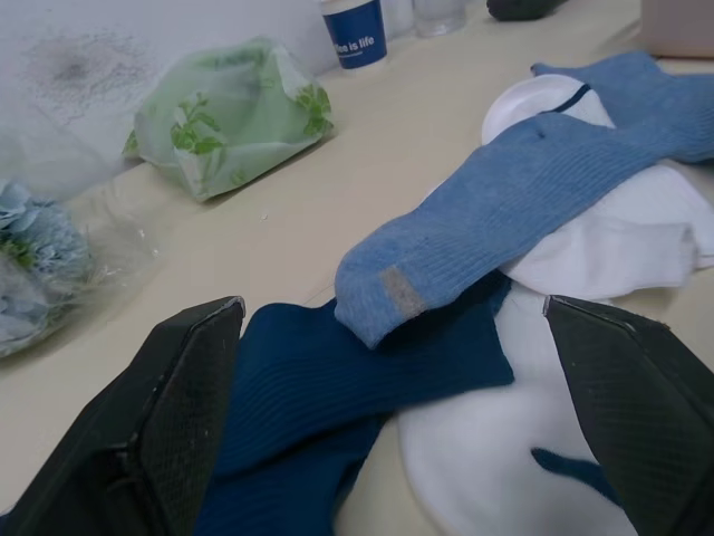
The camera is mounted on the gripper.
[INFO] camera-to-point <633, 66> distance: 12.5 inches
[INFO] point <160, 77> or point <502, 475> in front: point <502, 475>
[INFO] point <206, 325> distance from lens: 3.2 inches
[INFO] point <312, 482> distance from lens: 5.4 inches
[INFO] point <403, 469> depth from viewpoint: 5.7 inches
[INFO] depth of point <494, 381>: 6.1 inches
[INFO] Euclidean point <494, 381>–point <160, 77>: 20.9 inches
